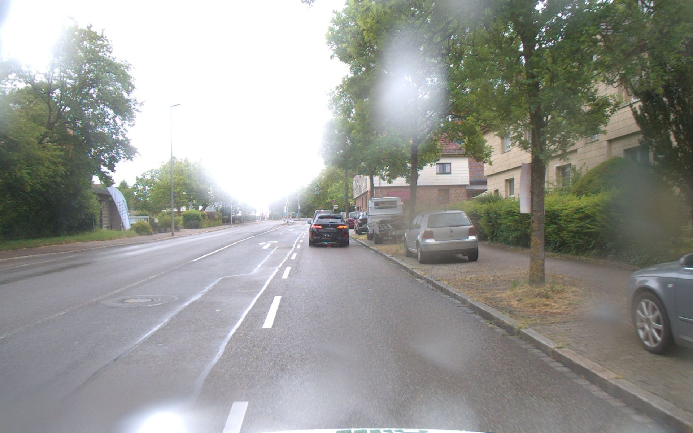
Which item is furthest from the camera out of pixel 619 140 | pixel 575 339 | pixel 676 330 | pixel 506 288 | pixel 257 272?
pixel 619 140

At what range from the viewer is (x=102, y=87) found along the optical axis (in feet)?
114

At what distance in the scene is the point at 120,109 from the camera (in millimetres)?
34611

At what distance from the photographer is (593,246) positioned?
15799 millimetres

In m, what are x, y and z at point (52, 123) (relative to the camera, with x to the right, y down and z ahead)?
(-18.82, -5.35, 36.64)

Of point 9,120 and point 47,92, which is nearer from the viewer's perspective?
point 9,120

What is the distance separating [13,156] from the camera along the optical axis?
27.0 m

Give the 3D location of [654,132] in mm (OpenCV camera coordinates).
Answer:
(7074, -1792, 13623)

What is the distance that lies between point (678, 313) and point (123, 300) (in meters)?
8.55

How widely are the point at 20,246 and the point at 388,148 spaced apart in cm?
2039

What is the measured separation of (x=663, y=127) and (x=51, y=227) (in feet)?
119

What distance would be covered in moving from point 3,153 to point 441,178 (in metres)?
40.9

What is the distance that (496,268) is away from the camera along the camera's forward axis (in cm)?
1415

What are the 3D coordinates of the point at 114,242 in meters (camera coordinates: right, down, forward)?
(-15.44, 1.83, 37.83)

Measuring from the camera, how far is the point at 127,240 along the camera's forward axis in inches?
1577

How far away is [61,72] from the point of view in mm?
32740

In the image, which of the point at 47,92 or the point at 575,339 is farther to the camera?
the point at 47,92

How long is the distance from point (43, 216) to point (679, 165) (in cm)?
3670

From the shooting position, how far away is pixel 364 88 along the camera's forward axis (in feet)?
74.3

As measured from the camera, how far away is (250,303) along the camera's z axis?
32.2 ft

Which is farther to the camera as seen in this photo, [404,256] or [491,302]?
[404,256]

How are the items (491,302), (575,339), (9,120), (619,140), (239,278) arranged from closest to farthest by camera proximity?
(575,339)
(491,302)
(239,278)
(619,140)
(9,120)

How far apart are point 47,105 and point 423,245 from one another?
2810 centimetres
